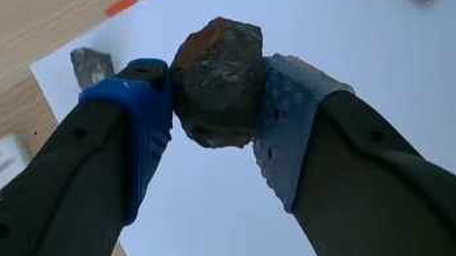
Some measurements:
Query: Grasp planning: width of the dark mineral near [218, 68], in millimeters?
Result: 23 millimetres
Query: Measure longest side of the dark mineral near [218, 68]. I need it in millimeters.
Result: 34 millimetres
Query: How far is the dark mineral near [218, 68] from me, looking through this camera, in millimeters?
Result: 126 millimetres
